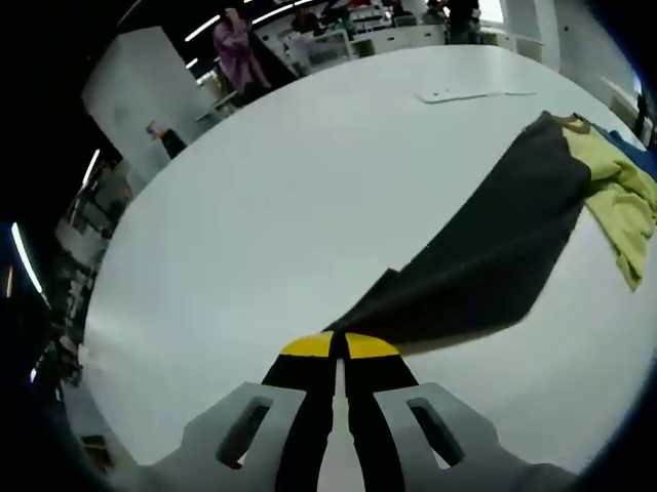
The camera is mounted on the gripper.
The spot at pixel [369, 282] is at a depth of 17.2 cm.
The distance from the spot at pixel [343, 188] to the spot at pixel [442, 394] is 22.1 cm.
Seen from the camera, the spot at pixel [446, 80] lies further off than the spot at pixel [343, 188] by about 9.1 cm.
